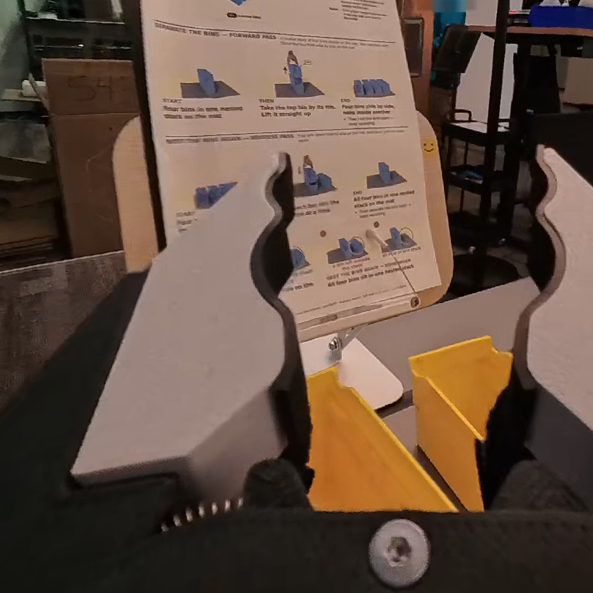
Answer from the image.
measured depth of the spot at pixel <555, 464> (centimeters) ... 6.9
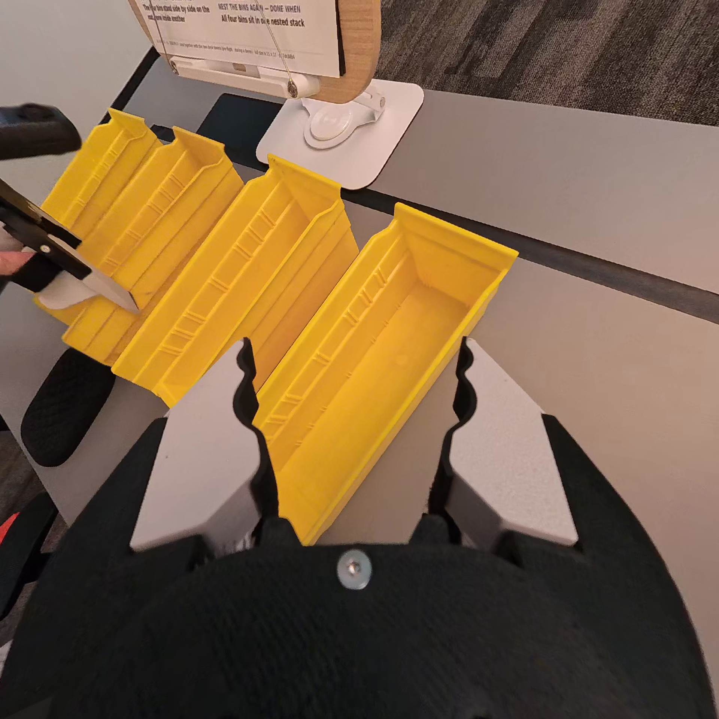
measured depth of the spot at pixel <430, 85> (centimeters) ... 132.0
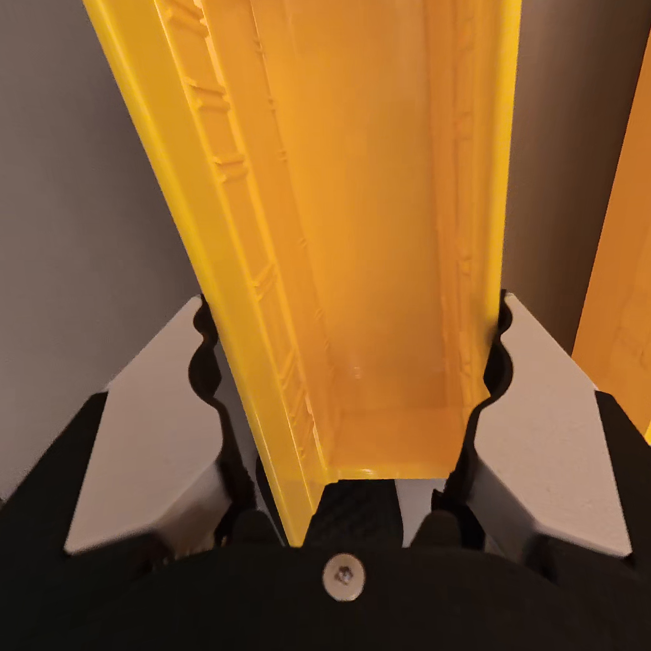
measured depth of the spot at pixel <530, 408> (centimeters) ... 7.7
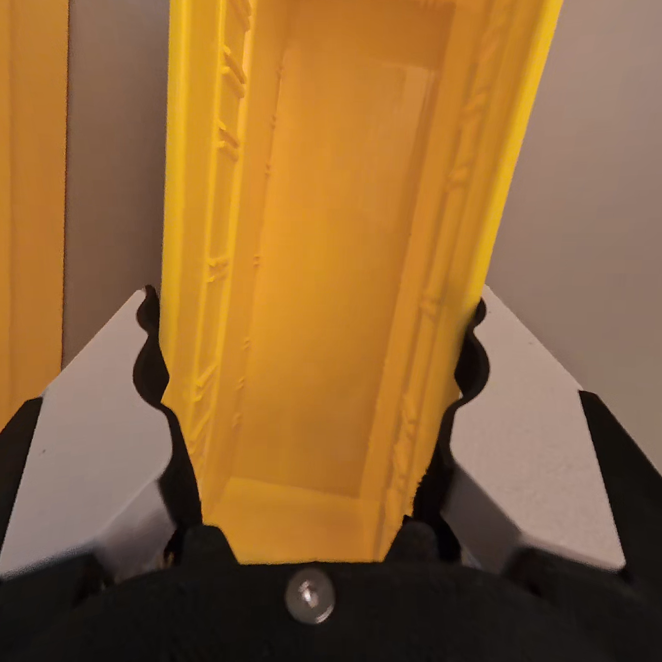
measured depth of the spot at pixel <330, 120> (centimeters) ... 18.8
